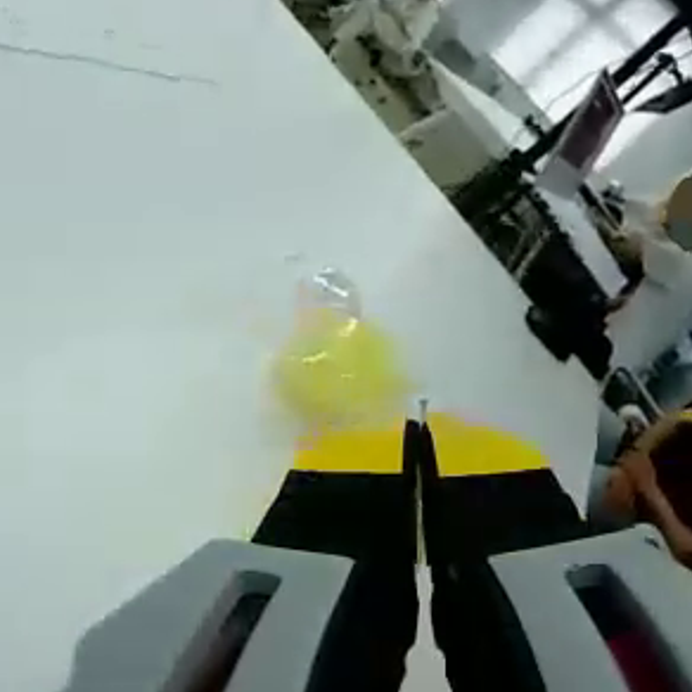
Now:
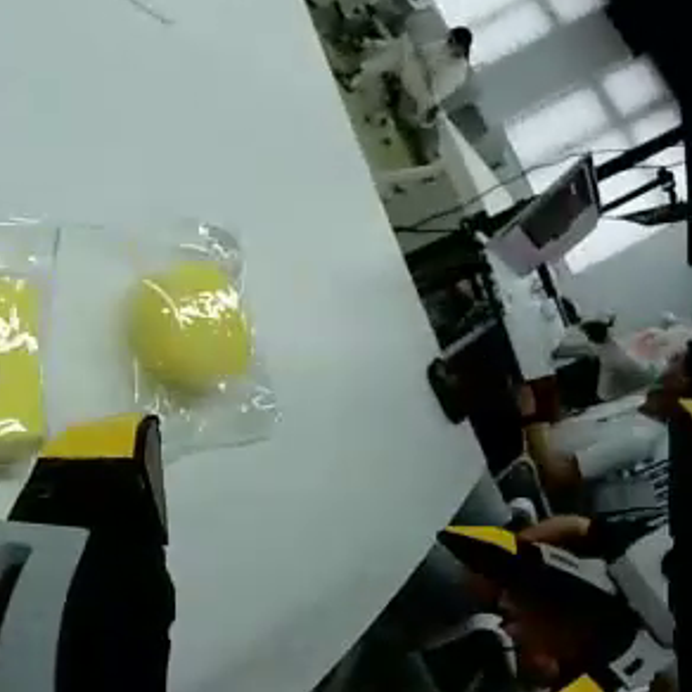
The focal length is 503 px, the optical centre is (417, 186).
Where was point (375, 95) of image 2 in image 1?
[357, 60]
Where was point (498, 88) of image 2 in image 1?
[472, 16]
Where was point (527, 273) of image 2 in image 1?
[573, 195]
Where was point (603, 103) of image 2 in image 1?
[576, 1]
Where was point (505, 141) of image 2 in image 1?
[495, 65]
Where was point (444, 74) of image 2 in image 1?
[417, 18]
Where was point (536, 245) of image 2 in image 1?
[576, 167]
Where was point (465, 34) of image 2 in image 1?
out of view
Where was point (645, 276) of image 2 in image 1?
[658, 153]
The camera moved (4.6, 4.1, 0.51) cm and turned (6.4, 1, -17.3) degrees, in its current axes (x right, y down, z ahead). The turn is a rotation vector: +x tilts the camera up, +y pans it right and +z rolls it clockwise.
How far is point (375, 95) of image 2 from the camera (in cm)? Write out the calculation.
Same point in image 1: (357, 60)
Lens distortion: small
With the camera's turn undone = (357, 60) rotated by (-6.4, -1, 17.3) degrees = (381, 104)
Parallax in y = 104 - 95 = 9 px, too small to triangulate
Depth ≈ 422.5 cm
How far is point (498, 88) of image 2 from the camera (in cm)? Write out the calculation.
Same point in image 1: (472, 16)
Lens distortion: too large to triangulate
Depth ≈ 483.7 cm
